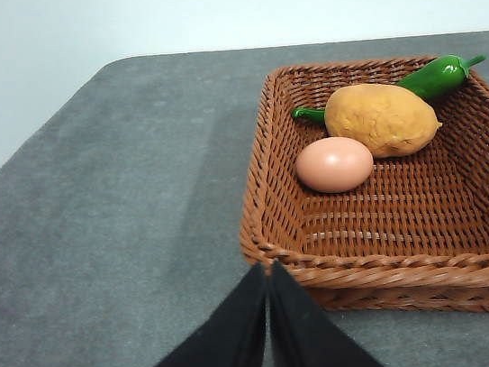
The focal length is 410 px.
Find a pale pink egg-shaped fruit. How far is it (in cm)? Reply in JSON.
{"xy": [331, 165], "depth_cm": 30.4}
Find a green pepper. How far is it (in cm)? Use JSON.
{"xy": [446, 71], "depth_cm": 36.4}
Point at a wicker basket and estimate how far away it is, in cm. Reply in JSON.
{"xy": [444, 231], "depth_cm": 28.5}
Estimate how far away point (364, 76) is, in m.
0.424
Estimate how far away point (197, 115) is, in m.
0.496
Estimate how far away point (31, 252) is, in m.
0.311
